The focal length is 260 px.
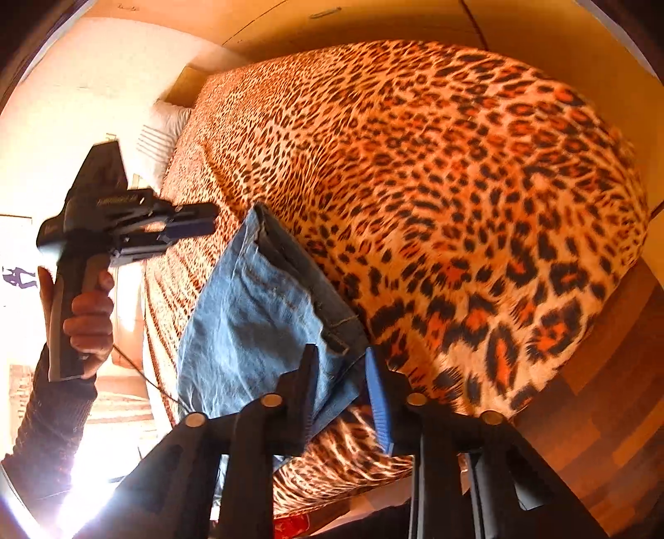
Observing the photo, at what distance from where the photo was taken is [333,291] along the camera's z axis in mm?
192

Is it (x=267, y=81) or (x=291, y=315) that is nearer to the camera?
(x=291, y=315)

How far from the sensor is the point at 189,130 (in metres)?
0.855

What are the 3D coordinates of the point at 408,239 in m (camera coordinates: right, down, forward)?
(0.047, -0.030, 0.163)

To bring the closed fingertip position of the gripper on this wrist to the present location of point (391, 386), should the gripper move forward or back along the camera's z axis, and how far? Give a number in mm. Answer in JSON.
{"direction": "back", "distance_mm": 39}

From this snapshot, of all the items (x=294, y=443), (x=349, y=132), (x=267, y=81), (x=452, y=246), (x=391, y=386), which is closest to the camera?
(x=294, y=443)

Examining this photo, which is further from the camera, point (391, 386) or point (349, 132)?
point (349, 132)

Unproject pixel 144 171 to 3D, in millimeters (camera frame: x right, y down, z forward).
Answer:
(-1185, -690, 1119)

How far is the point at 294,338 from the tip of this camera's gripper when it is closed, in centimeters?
9.1

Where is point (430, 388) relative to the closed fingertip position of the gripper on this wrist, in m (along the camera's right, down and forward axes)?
(0.057, 0.029, 0.016)

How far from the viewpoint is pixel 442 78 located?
142 millimetres

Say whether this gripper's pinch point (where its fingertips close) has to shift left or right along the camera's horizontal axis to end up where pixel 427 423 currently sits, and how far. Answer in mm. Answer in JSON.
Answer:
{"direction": "right", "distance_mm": 26}

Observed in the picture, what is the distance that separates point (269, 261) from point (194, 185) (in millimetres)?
484

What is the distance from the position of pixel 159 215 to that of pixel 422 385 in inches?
10.42

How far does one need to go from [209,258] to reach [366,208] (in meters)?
0.306

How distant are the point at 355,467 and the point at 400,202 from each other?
209 mm

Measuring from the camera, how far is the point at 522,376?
10.7 centimetres

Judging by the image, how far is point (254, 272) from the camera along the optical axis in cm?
25.2

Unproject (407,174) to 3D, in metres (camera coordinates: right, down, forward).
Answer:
(0.050, -0.078, 0.166)

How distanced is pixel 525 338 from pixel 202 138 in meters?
0.831

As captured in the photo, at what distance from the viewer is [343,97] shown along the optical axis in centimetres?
21.4

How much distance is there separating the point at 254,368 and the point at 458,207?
0.751ft

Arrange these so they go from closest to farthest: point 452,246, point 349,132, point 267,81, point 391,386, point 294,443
point 294,443, point 391,386, point 452,246, point 349,132, point 267,81

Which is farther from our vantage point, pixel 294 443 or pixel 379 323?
pixel 379 323

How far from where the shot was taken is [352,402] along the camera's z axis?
0.590ft

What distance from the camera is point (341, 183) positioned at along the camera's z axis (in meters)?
0.206

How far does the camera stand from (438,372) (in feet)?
0.468
